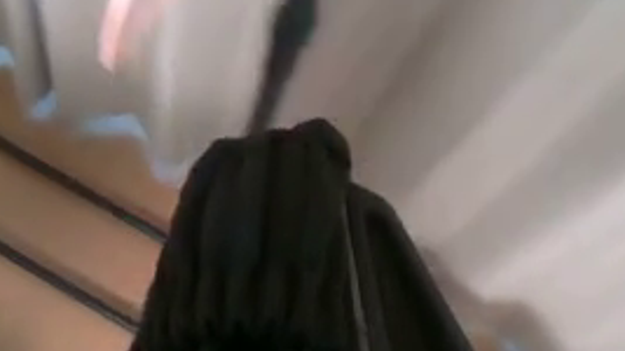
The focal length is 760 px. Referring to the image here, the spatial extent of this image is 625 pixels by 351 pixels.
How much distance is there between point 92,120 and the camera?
4.590ft

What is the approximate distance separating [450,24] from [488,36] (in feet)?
0.222

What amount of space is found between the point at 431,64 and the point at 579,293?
44.8 cm

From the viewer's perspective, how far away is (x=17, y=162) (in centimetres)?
135.8

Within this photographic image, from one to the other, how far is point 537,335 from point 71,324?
0.795 metres

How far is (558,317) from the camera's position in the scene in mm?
1224

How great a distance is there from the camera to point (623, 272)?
1035 mm

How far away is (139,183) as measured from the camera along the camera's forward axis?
1403 millimetres

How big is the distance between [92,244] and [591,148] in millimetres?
844

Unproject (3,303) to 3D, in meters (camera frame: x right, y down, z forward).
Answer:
(-0.523, 0.216, 1.244)

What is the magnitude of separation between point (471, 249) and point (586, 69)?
0.443 meters

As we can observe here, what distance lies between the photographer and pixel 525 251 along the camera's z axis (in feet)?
3.489

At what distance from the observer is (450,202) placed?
3.592ft

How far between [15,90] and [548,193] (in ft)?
3.237

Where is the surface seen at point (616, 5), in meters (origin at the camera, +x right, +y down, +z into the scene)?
(0.263, -0.145, 0.696)

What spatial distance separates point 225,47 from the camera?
43.77 inches

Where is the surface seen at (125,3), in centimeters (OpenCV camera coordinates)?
(-27.3, -24.8, 111.5)

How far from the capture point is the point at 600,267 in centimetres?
104.9
